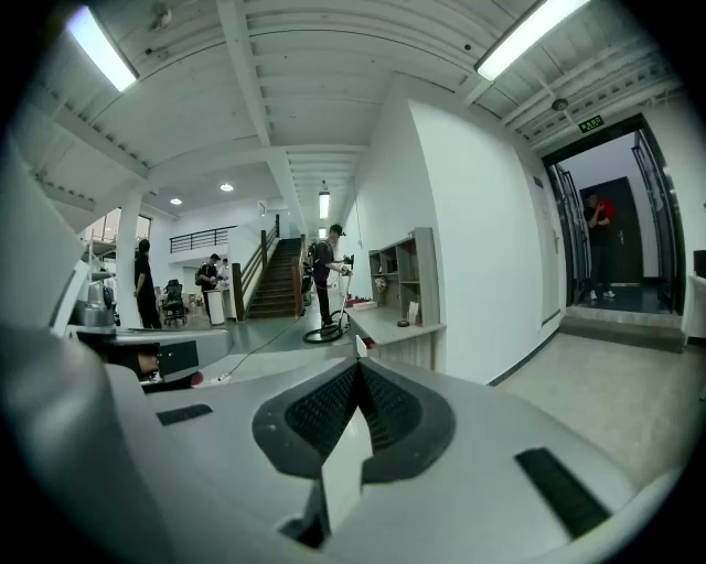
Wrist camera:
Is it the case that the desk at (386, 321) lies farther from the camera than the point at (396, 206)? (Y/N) N
